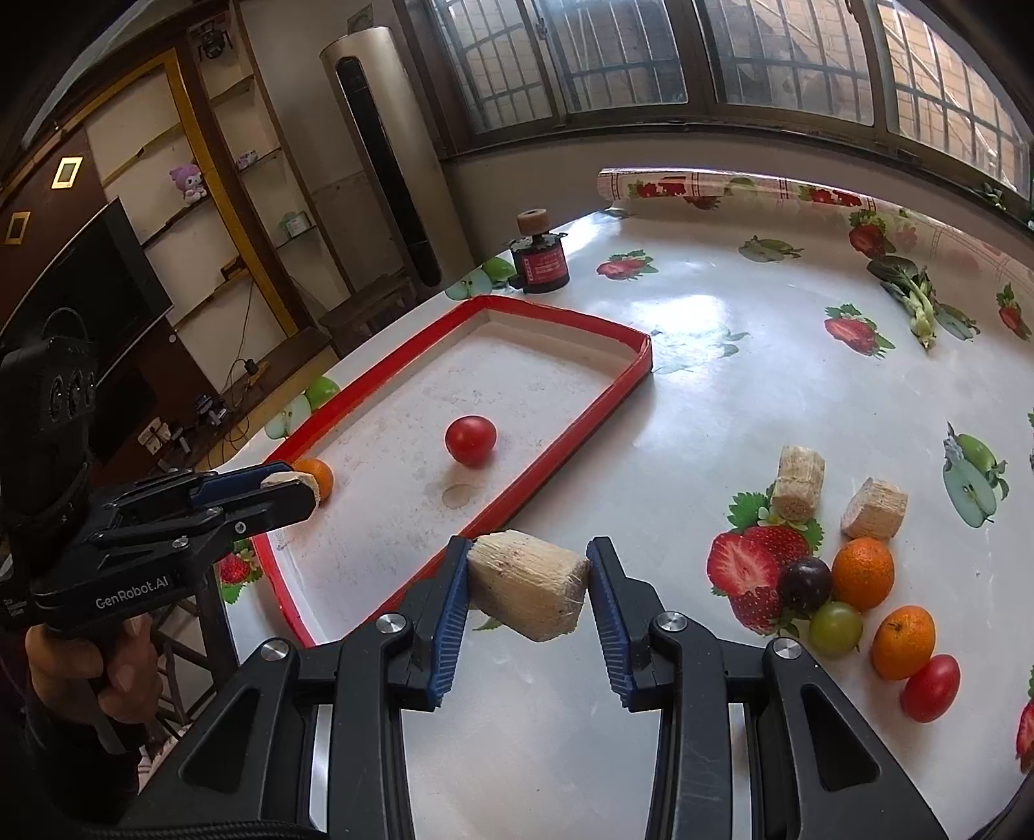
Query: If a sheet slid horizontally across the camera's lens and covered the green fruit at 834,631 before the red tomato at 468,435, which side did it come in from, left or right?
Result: right
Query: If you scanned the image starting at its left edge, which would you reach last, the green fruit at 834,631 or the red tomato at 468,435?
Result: the green fruit
